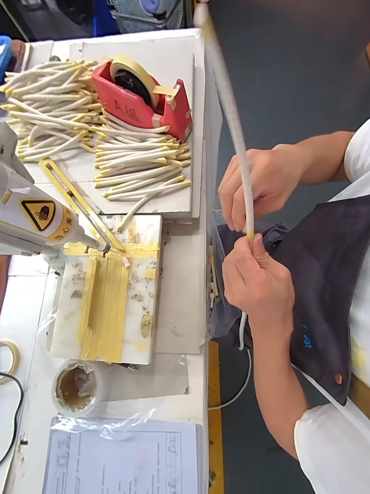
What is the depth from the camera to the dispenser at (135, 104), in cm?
40.8
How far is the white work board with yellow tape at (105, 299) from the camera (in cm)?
39.7
